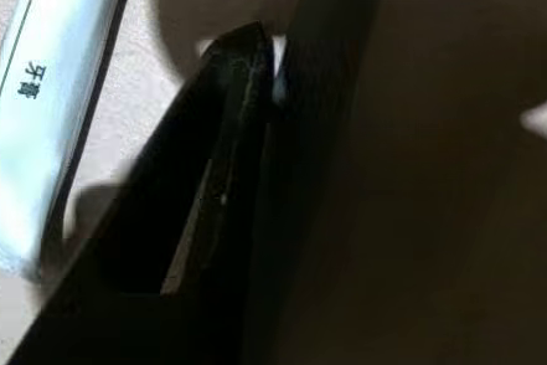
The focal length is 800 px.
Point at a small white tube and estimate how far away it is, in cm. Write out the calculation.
Pixel: (55, 54)
Edges: (9, 22), (110, 54)
Span in the image = sqrt((110 - 9)^2 + (54 - 22)^2) = 106 px
Actual span: about 1.5 cm
Depth = focal length * actual span / span in the image = 800 * 1.5 / 106 = 11.3 cm
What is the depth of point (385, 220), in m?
0.134
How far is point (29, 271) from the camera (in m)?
0.126
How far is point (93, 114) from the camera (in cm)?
12.7
